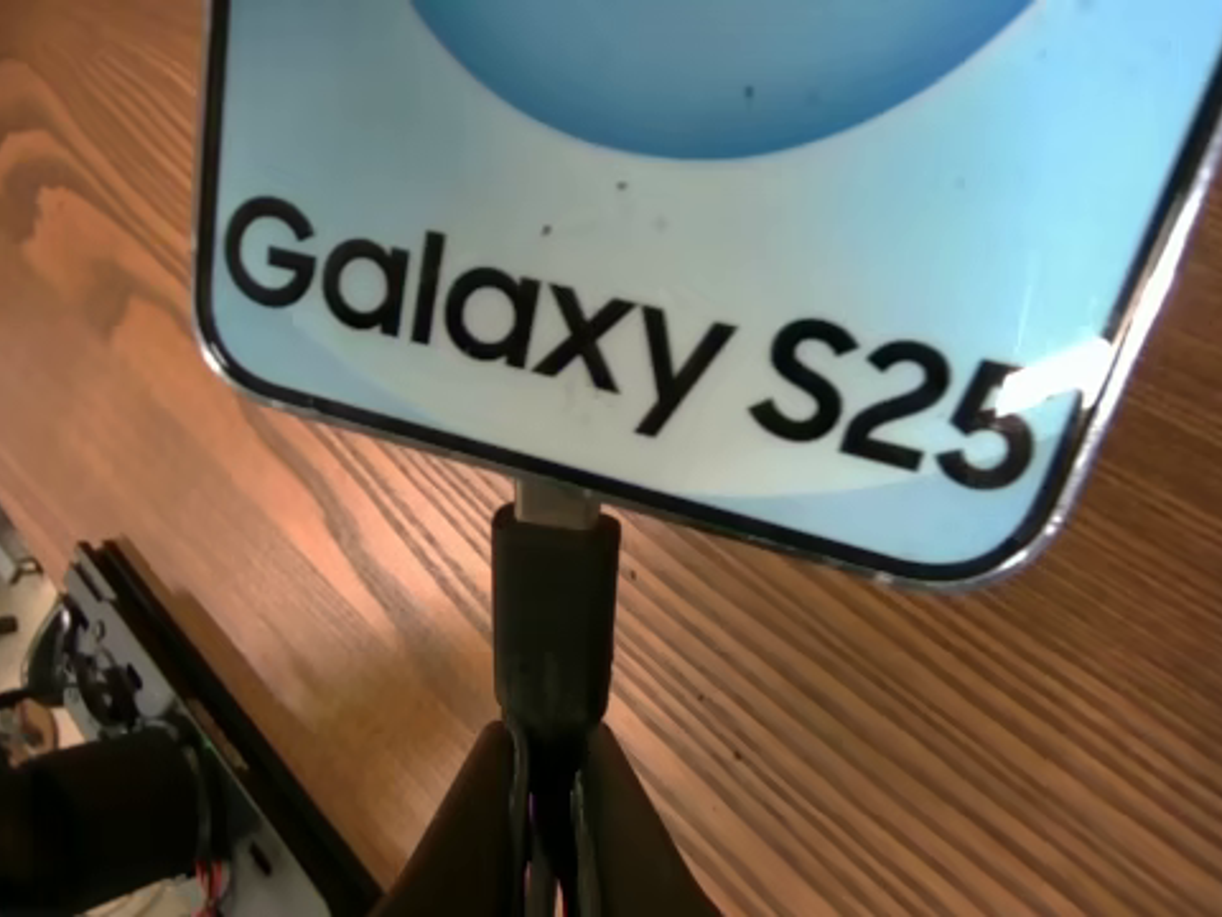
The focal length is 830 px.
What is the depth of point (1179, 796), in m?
0.190
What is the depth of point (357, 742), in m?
0.337
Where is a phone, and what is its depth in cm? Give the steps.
Location: (719, 258)
Opposite edges: (197, 292), (1167, 292)
Size in pixels = 1167 - 197 = 970 px
Real size: about 7.0 cm
Distance from the camera = focal length * real size / size in pixels = 830 * 7.0 / 970 = 6.0 cm
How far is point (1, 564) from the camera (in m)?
2.185
